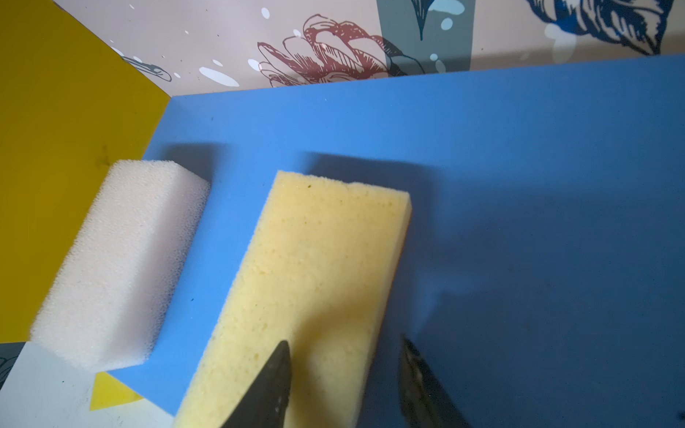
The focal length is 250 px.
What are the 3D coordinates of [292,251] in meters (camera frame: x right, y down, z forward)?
(-0.023, 0.016, 0.112)

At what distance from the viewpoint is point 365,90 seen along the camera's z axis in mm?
154

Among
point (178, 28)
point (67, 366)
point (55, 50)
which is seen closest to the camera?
point (55, 50)

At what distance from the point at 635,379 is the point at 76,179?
0.31 meters

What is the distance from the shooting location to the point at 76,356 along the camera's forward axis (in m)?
0.13

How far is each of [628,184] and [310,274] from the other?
131 mm

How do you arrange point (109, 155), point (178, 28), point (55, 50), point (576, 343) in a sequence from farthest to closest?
point (178, 28), point (109, 155), point (55, 50), point (576, 343)

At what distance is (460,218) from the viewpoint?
112 millimetres

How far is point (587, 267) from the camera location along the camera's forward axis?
0.09 meters

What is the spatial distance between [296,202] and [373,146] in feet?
0.18

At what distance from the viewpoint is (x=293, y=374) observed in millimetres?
95

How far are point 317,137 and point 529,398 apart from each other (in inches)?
5.94

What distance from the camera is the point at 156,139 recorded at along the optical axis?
0.22 m

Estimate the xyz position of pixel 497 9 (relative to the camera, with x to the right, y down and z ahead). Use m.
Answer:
(0.130, -0.161, 0.203)

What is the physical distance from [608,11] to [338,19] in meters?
0.22

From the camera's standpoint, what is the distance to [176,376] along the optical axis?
137 millimetres

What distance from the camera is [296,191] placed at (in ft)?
0.41

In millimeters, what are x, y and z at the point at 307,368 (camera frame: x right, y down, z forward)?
(-13, 55, 94)

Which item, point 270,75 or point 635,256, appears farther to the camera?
point 270,75

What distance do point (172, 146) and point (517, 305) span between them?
0.828 ft

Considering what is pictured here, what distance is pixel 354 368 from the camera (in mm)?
90

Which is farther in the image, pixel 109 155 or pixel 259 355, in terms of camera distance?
pixel 109 155

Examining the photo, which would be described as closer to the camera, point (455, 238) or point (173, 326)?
point (455, 238)
